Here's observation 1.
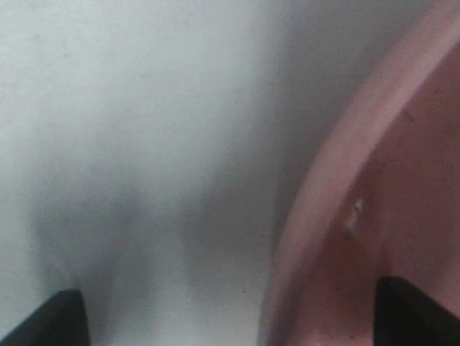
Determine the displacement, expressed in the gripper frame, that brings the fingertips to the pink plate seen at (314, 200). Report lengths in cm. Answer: 2.0 cm right, 2.6 cm up and 0.7 cm forward in the hand's frame.
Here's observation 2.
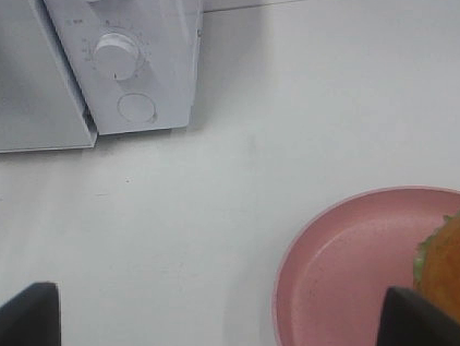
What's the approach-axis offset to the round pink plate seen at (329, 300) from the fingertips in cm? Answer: About 22.6 cm, forward only.
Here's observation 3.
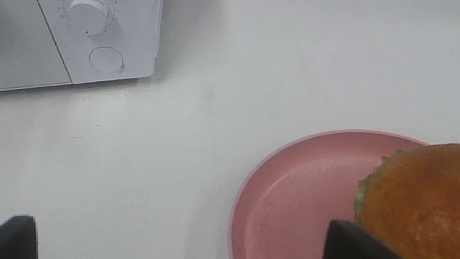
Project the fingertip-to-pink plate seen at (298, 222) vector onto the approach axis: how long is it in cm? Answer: Close to 23.2 cm.
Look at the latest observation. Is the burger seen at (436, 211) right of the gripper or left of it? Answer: Going by the photo, right.
